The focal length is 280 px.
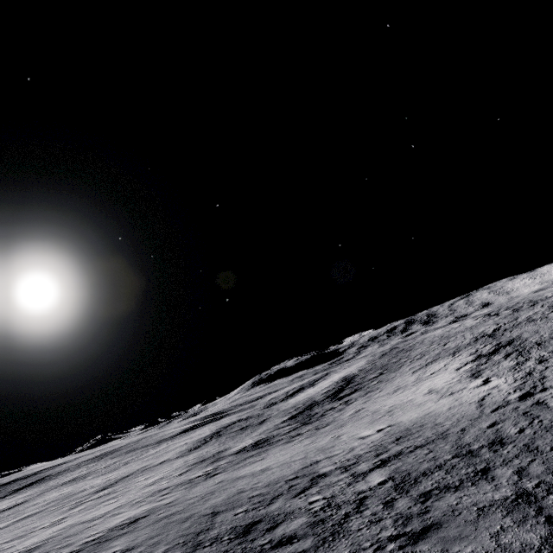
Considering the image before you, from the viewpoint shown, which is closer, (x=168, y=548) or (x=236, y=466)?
(x=168, y=548)

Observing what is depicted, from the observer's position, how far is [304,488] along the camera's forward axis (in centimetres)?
1205

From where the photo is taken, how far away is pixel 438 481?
9359 mm

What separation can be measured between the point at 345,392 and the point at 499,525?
29.2 m

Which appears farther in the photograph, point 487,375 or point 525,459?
point 487,375

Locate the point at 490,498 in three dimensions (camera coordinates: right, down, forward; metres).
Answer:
(6.03, 6.25, 7.79)

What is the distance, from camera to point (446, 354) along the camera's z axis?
33.2 metres

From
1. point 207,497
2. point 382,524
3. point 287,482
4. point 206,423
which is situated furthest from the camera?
point 206,423

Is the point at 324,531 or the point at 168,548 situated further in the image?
the point at 168,548

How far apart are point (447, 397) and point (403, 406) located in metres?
3.09

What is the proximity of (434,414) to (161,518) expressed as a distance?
15.6m

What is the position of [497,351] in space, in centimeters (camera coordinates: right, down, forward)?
(2100, 711, 2630)

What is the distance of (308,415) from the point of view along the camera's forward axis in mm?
30266

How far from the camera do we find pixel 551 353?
19094mm

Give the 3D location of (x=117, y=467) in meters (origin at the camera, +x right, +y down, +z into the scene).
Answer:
(-22.04, 26.45, 38.22)

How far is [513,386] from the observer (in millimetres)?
15719

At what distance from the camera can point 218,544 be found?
965cm

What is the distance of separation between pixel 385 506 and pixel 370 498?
86 centimetres

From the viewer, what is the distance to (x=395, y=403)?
72.5ft

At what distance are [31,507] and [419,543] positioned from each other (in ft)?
140

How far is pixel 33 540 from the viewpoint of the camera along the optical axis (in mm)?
16453

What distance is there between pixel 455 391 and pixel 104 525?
74.1 ft

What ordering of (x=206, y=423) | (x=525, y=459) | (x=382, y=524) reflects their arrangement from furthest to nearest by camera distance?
(x=206, y=423)
(x=525, y=459)
(x=382, y=524)
